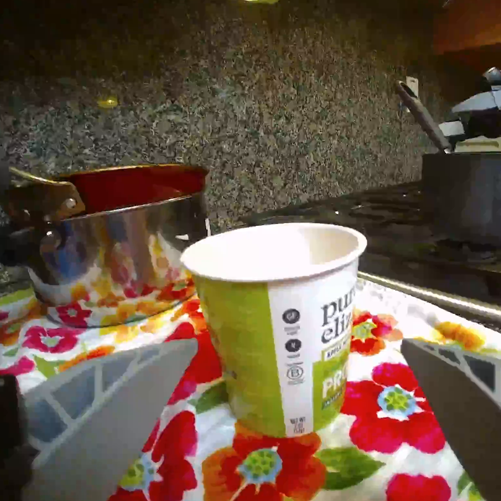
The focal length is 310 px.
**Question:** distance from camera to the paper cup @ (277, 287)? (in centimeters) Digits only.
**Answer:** 11.8

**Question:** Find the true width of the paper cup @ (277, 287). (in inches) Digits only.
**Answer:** 2.7

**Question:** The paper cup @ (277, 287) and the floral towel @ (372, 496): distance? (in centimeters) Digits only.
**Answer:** 9.5

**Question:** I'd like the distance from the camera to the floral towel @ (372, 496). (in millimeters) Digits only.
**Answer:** 118

